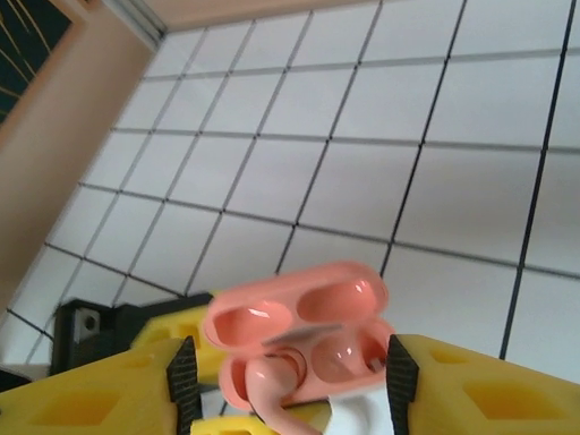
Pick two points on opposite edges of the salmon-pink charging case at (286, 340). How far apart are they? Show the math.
Actual size ≈ 5.0 cm
Opposite edges: (229, 354), (380, 318)
Size in the image = sqrt((380 - 229)^2 + (354 - 318)^2) = 155 px
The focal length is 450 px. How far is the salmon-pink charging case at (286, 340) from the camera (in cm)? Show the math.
Depth = focal length * actual size / size in the image = 450 * 5.0 / 155 = 14.5 cm
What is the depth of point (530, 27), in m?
0.412
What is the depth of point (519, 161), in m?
0.358
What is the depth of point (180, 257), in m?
0.497
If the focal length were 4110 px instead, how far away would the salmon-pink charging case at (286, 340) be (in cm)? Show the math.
Depth = focal length * actual size / size in the image = 4110 * 5.0 / 155 = 132.6 cm
